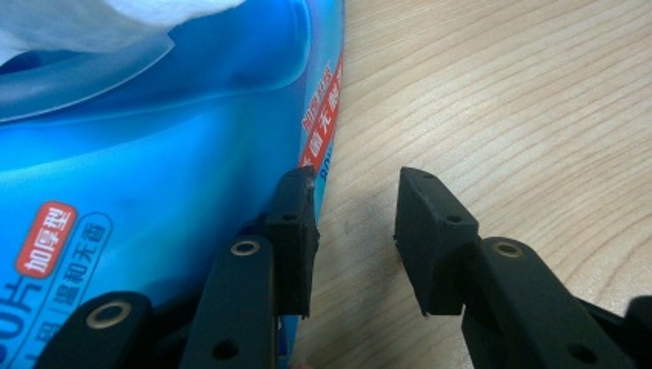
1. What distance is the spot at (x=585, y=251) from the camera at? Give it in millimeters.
104 mm
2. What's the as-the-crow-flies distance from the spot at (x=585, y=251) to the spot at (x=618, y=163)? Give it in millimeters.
39 mm
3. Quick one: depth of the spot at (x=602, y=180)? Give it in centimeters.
11.6 cm
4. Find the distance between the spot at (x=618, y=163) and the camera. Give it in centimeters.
11.8 cm
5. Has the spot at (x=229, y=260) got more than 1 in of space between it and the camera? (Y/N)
Y
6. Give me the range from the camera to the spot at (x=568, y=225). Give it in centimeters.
10.9 cm
